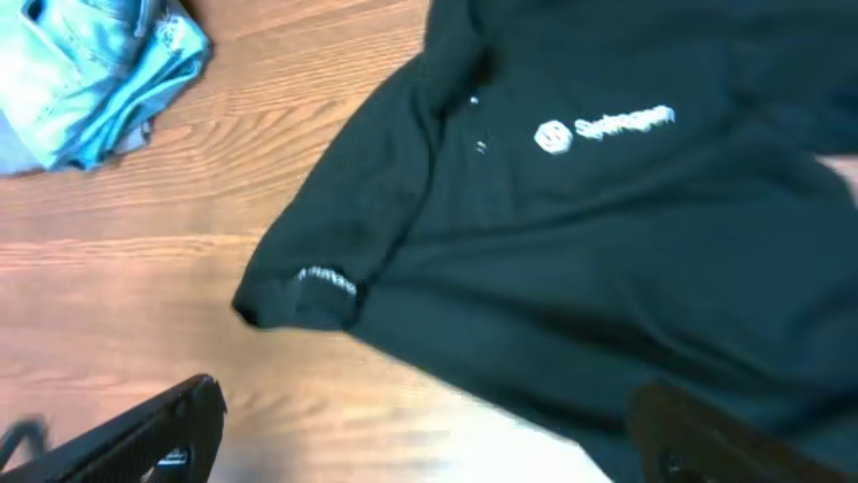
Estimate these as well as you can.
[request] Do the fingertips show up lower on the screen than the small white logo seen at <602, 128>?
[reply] yes
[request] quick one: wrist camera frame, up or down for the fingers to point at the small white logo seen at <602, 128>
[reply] up
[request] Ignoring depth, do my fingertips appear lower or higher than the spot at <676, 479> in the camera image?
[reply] higher
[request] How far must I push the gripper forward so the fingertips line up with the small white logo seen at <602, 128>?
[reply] approximately 26.5 cm
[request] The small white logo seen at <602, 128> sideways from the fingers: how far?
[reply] 13.3 cm to the right
